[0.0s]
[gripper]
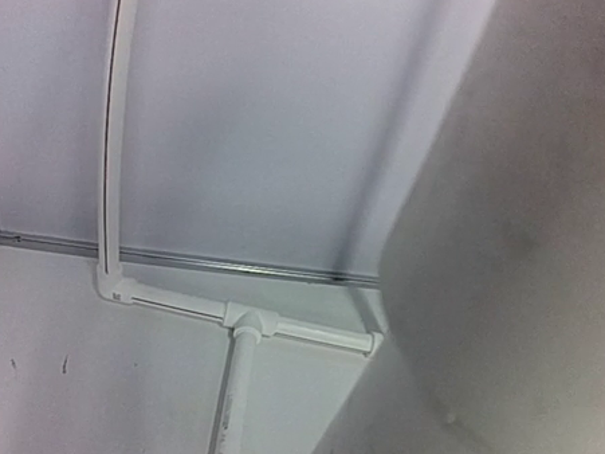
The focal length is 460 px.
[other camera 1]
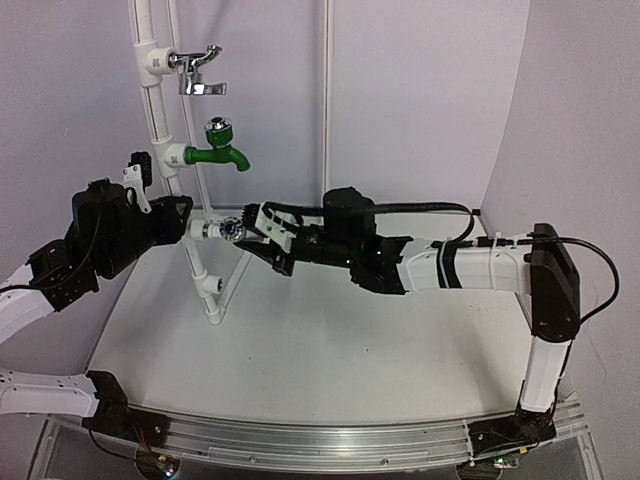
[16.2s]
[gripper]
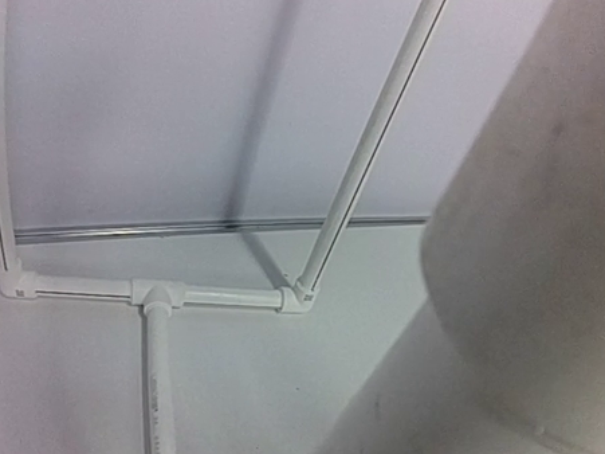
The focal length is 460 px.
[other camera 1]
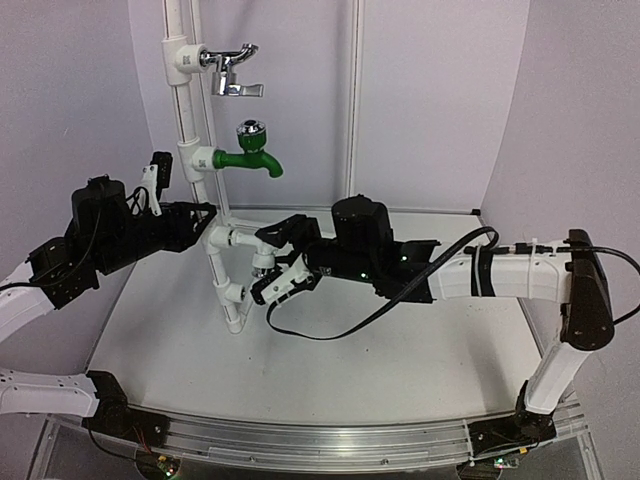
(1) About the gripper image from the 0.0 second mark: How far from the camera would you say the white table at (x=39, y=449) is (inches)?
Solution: 14.4 inches or so.
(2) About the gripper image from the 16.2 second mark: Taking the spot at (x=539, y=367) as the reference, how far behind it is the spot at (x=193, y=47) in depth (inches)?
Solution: 19.3 inches behind.
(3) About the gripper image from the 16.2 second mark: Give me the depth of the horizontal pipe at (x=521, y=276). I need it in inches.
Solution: Somewhere near 1.7 inches.
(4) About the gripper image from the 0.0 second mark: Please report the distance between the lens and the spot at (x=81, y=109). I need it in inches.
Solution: The spot at (x=81, y=109) sits about 20.7 inches away.
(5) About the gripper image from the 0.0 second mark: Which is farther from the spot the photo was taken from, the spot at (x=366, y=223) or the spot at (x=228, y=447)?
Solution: Looks like the spot at (x=366, y=223).
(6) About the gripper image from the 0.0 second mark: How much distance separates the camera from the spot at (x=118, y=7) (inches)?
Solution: Around 13.3 inches.
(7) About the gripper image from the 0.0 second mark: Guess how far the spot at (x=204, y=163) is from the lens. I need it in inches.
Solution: 23.4 inches, roughly.
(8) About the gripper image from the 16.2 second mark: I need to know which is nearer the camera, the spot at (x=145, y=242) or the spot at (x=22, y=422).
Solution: The spot at (x=22, y=422), I think.
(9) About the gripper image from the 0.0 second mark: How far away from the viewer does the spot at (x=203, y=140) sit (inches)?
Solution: It's about 22.6 inches away.
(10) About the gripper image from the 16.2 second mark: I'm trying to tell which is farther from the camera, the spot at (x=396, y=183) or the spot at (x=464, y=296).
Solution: the spot at (x=396, y=183)
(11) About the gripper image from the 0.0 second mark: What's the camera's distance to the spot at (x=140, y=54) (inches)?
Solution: It's 19.7 inches away.
